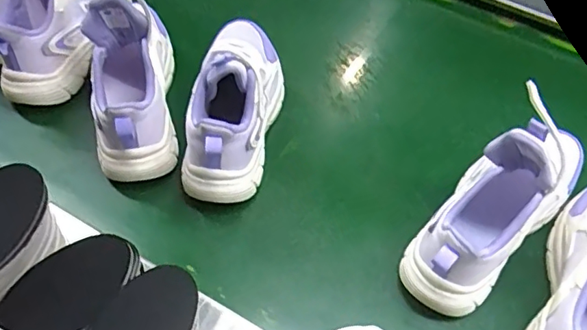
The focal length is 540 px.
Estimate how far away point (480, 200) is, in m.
0.457
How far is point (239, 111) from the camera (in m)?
0.533
